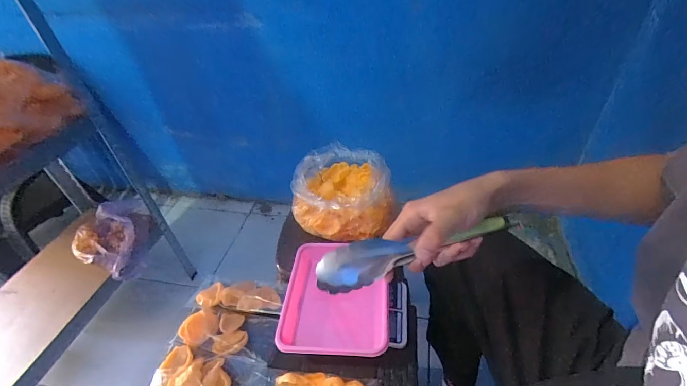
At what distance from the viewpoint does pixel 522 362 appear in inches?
18.69

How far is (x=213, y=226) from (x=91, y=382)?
0.776 m

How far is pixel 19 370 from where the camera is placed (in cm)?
80.0

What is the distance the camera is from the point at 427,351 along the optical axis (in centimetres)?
100.2

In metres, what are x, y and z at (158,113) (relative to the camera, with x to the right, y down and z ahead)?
(-0.789, -0.337, 1.474)

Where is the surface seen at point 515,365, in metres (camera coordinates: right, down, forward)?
(0.238, 0.240, 0.480)

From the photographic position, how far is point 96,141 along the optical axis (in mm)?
1575

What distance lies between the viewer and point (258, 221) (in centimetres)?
153.0

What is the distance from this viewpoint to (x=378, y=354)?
1.716 ft

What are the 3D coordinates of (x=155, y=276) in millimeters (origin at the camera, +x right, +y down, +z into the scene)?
(-693, 309, 1277)

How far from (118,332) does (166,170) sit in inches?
31.37

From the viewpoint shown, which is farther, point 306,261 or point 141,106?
point 141,106

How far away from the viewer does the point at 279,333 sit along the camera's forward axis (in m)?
0.552

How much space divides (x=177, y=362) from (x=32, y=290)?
674 mm

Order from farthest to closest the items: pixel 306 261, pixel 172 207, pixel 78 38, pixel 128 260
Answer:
pixel 172 207 > pixel 78 38 > pixel 128 260 > pixel 306 261

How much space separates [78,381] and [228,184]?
3.063ft

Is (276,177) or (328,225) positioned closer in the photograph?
(328,225)

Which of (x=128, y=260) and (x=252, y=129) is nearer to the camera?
(x=128, y=260)

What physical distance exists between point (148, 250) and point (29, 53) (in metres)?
0.854

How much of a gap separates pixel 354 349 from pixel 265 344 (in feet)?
0.593

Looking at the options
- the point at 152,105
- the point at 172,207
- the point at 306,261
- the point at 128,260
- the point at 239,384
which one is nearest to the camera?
the point at 239,384

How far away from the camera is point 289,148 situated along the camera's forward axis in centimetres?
142.5

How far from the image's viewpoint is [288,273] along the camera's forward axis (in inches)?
29.36
